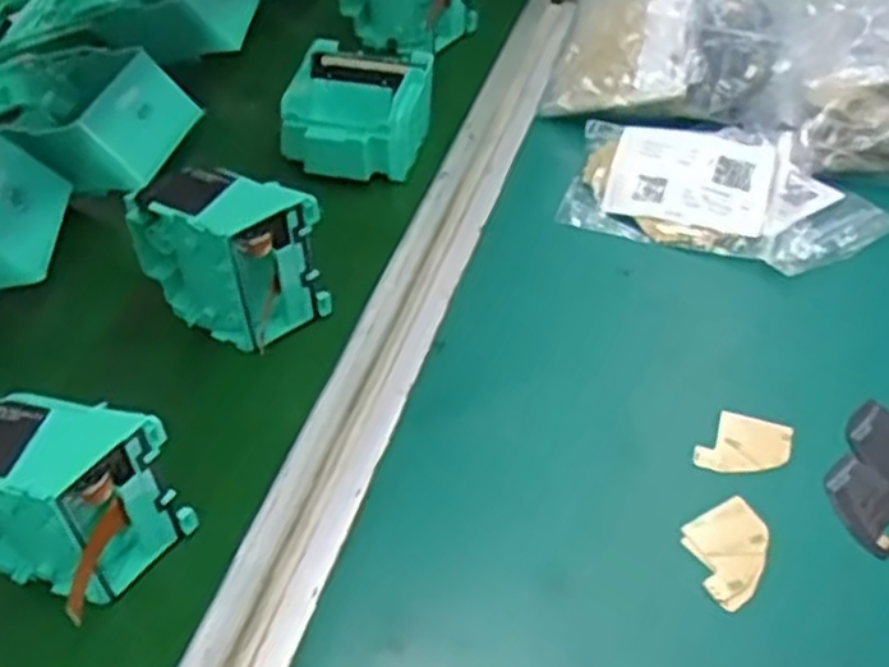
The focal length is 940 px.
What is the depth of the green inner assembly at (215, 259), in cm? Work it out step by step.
Endpoints: (125, 218), (320, 218)
Physical size ≈ 8.8 cm
Apparent size = 320 - 125 = 195 px
Depth = focal length · physical size / apparent size = 940 · 8.8 / 195 = 42.4 cm
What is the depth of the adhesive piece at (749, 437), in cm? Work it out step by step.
Endpoints: (696, 446), (781, 466)
Physical size ≈ 3.7 cm
Apparent size = √((781 - 696)² + (466 - 446)²) = 87 px
Depth = focal length · physical size / apparent size = 940 · 3.7 / 87 = 40.0 cm
